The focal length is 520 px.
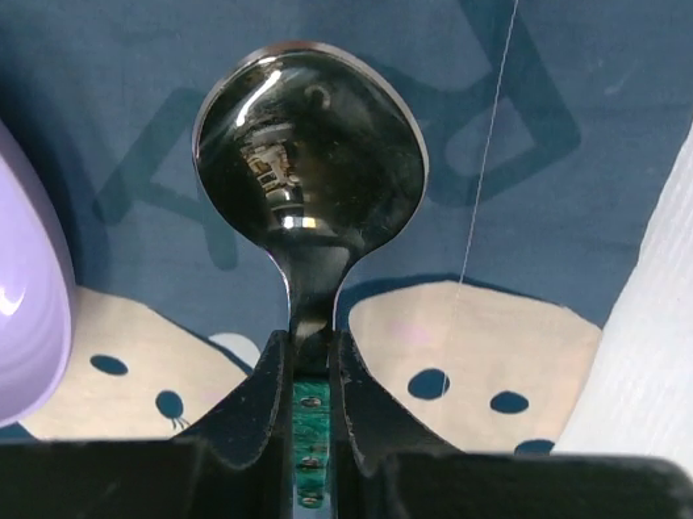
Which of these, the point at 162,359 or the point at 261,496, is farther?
the point at 162,359

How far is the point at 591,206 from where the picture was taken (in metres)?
0.151

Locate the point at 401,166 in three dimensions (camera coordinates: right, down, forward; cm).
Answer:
(1.3, -2.1, 11.9)

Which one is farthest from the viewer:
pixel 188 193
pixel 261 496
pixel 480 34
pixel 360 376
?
pixel 188 193

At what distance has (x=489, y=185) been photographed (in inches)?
5.94

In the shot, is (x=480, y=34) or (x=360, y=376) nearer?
(x=360, y=376)

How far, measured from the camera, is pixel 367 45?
0.134 meters

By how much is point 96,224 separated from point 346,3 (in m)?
0.110

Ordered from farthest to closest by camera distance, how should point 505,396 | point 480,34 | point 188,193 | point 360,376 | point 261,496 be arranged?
point 505,396 → point 188,193 → point 480,34 → point 360,376 → point 261,496

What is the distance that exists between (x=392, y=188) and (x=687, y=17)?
0.080 meters

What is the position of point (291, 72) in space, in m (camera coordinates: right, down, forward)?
(-0.012, -0.039, 0.109)

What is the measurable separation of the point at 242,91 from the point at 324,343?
0.206 ft

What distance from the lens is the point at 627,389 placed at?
190mm

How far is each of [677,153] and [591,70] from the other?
0.035 meters

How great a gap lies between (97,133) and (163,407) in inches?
5.05

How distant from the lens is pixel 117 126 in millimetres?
154

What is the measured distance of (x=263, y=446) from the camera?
0.071 m

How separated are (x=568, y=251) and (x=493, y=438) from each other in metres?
0.092

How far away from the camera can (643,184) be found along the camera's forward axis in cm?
14.6

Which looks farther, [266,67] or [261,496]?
[266,67]

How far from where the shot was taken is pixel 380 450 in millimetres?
71

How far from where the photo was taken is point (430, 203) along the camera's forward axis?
0.156 metres

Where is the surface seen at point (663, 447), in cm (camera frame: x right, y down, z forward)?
(12.6, 7.5, 20.5)
